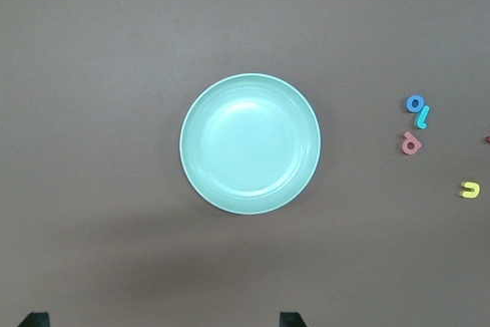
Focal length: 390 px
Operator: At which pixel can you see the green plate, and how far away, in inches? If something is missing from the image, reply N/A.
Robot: column 249, row 142, 22.1 in
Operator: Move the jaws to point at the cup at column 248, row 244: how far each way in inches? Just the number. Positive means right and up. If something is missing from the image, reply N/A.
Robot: N/A
